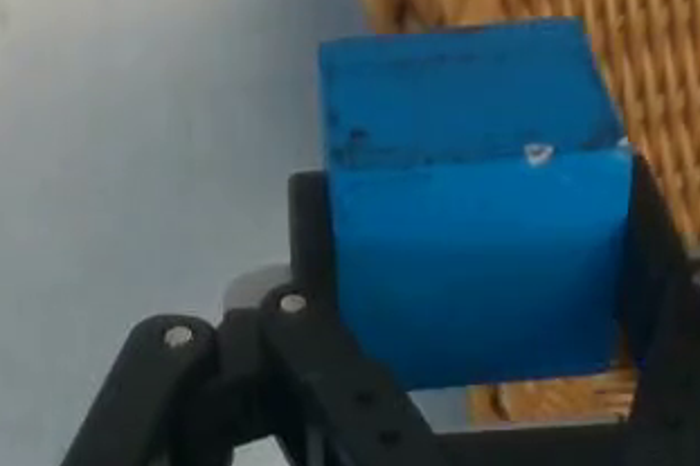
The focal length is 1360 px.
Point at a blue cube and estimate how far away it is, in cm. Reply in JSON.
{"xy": [473, 192], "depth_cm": 19.1}
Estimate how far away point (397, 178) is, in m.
0.19
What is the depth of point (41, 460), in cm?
44.0
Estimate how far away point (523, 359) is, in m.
0.21
